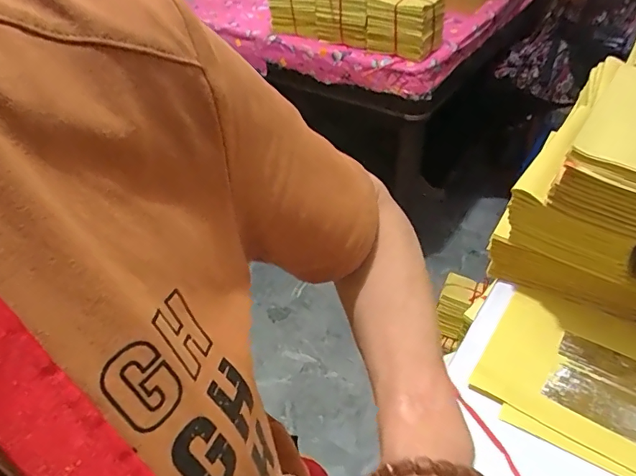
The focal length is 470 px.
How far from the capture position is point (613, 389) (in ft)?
1.50

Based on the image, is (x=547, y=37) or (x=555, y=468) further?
(x=547, y=37)

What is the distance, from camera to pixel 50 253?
0.486 feet

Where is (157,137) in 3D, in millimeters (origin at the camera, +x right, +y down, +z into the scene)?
(-62, -39, 183)

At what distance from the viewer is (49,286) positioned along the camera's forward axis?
0.15 metres

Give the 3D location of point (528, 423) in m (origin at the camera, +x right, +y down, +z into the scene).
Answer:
(0.197, 0.174, 0.437)

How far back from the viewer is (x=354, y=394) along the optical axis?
1407 millimetres

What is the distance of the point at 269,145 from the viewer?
23.5cm

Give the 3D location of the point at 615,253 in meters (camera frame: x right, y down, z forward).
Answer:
(0.284, 0.014, 0.444)

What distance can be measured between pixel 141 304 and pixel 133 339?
1.3 centimetres

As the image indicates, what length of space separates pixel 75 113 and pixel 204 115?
0.05 metres

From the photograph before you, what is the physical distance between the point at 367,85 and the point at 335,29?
0.19 metres

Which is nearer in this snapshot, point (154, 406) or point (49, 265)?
point (49, 265)

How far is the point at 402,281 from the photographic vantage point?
0.32 metres

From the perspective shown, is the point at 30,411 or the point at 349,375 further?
the point at 349,375

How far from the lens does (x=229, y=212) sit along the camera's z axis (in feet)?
0.72

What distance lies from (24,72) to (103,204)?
48 millimetres

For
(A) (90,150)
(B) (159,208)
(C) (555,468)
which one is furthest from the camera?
(C) (555,468)

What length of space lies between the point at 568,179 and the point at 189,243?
13.91 inches

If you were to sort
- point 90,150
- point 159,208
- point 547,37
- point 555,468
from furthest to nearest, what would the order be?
point 547,37, point 555,468, point 159,208, point 90,150

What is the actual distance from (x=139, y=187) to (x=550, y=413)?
433 millimetres

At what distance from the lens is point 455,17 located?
146.3 centimetres

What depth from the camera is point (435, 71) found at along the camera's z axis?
1.22 metres
